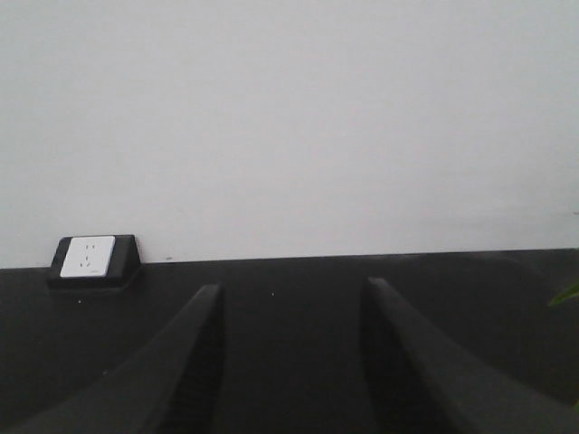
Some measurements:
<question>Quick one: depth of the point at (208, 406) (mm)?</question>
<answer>102 mm</answer>
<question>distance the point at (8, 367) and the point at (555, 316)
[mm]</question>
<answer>828 mm</answer>
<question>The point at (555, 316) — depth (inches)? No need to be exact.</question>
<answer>27 in</answer>
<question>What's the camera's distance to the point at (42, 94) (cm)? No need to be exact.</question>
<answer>79 cm</answer>
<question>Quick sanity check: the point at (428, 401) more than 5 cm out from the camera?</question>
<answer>yes</answer>
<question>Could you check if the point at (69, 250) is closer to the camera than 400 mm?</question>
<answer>no</answer>
